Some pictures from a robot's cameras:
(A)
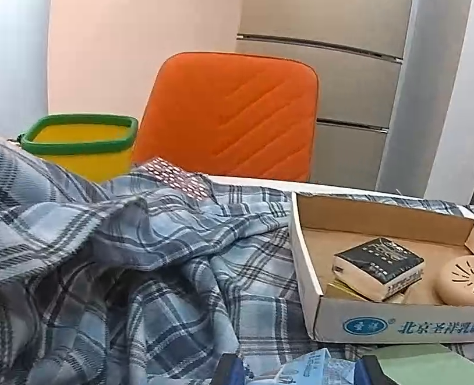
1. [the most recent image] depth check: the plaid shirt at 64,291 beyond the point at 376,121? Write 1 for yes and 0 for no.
0
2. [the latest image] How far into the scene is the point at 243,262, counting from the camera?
32.2 cm
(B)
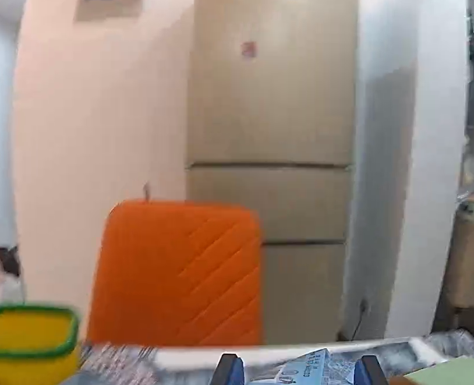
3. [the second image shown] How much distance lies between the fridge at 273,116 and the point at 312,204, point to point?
30.2 cm
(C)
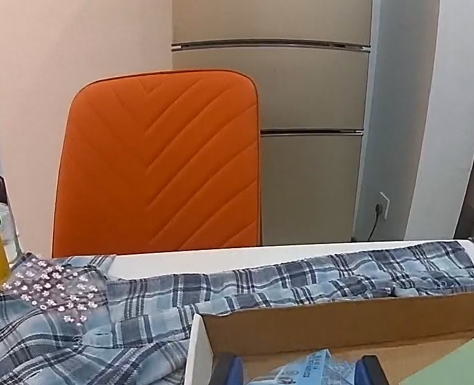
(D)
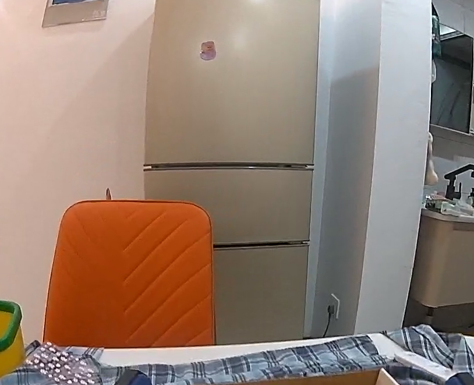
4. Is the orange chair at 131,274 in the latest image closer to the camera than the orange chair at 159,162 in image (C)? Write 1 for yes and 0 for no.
0
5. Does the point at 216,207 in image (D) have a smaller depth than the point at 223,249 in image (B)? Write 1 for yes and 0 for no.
0
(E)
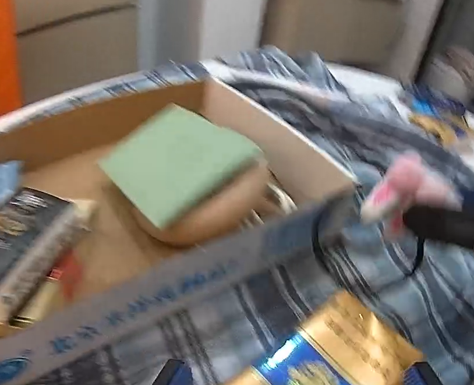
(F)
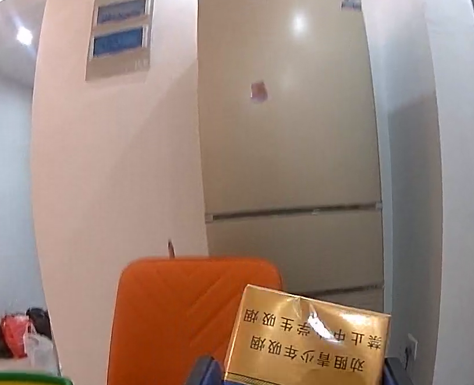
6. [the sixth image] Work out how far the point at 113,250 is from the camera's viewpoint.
154.5 cm
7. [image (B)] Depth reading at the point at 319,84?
106.1 cm
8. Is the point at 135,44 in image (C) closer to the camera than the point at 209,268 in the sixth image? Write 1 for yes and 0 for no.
0
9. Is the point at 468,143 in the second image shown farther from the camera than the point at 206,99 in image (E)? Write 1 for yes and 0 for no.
1
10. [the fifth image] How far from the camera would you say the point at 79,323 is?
12.7 cm
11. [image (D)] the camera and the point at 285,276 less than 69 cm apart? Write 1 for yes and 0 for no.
0
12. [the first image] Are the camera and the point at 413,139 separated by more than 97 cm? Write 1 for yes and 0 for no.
1
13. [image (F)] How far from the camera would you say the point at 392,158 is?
149.0 cm
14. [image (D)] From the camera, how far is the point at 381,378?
32.9 cm
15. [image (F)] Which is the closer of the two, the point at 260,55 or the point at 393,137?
the point at 260,55
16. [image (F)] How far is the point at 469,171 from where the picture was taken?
106.2 cm
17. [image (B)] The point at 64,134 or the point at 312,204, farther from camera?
the point at 64,134
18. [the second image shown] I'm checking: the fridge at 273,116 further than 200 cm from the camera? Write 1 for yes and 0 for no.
0
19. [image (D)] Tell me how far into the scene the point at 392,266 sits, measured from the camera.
127.0 cm
